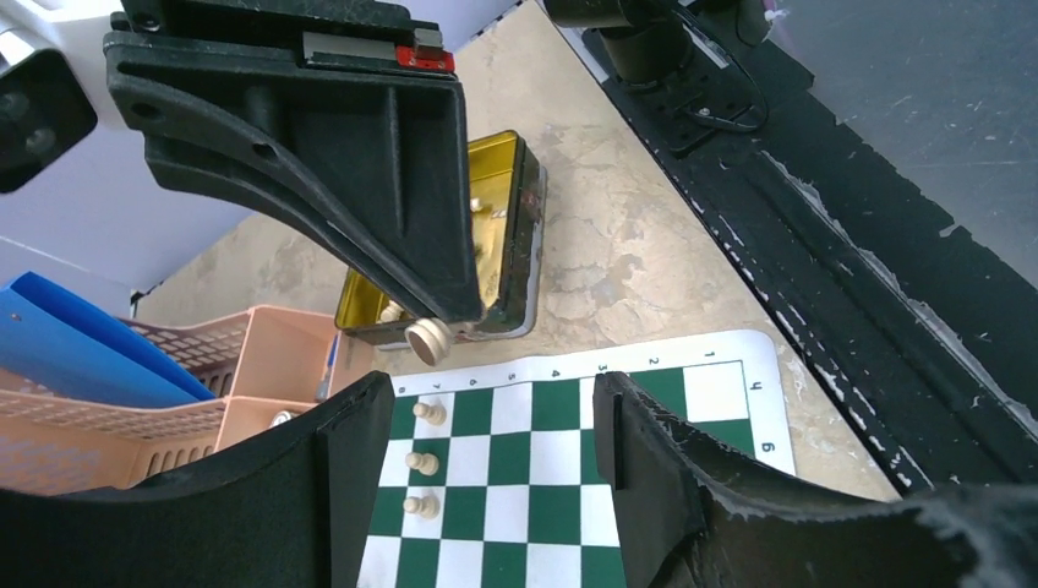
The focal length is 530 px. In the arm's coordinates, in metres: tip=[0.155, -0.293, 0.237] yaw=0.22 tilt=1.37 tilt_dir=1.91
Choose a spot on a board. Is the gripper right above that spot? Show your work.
Board: pixel (520, 533)
Going straight down, the gripper lands at: (696, 492)
Offset right in the image ≈ -0.120 m
Offset up in the image ≈ -0.017 m
Image right, in the arm's axes = (cos(yaw), sin(yaw)) = (cos(0.22), sin(0.22)) = (0.976, 0.218)
Image up, in the arm's axes = (-sin(yaw), cos(yaw)) = (-0.218, 0.976)
Move = offset right × image right + offset up × image up = -0.120 × (0.976, 0.218) + (-0.017) × (-0.218, 0.976) = (-0.113, -0.043) m
Goal = tip + move = (0.155, -0.293) + (-0.113, -0.043) = (0.042, -0.336) m
Length of the move = √((-0.113)² + (-0.043)²) = 0.121 m
Lined up (within 0.02 m)? 0.121 ≥ 0.02, so no
